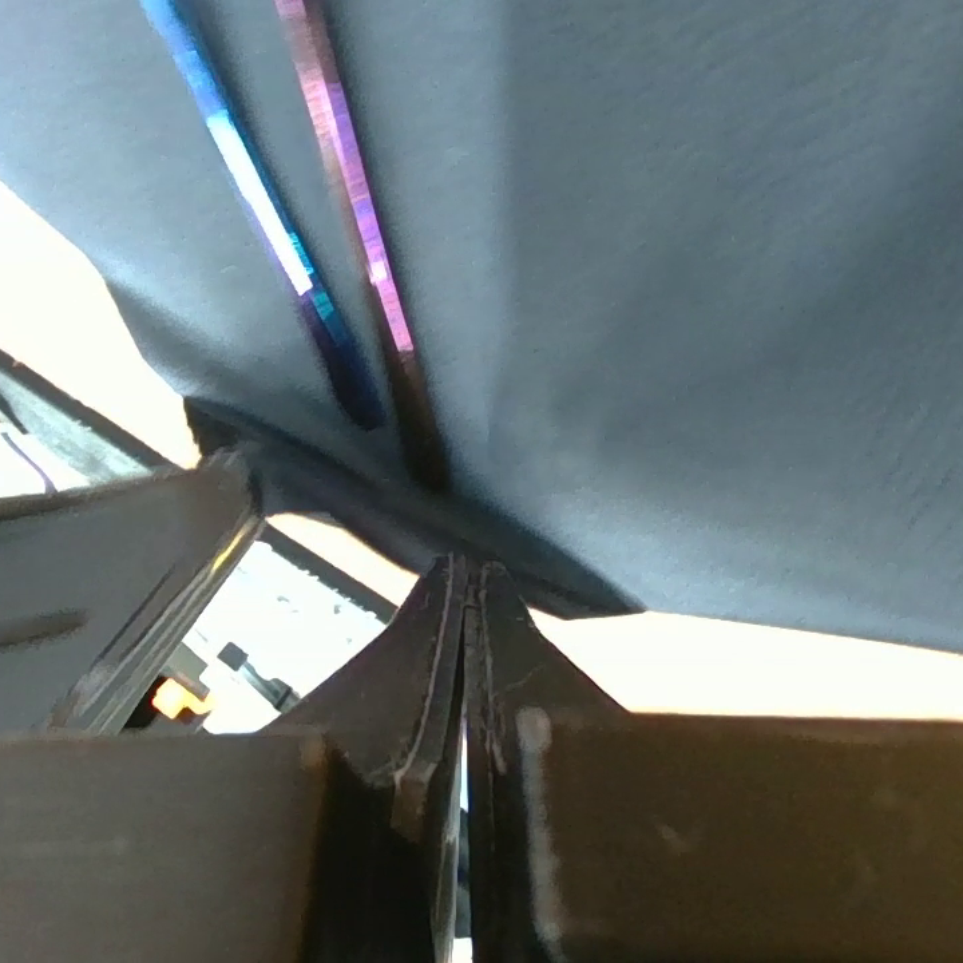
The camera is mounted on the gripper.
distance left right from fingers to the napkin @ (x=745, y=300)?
1.2 in right
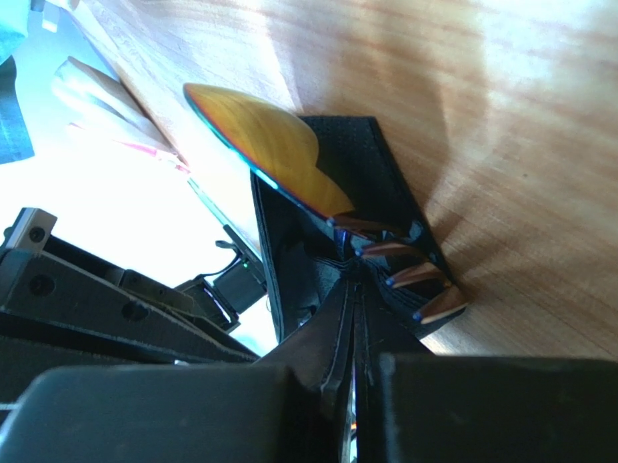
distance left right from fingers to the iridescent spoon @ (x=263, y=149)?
0.7 in left
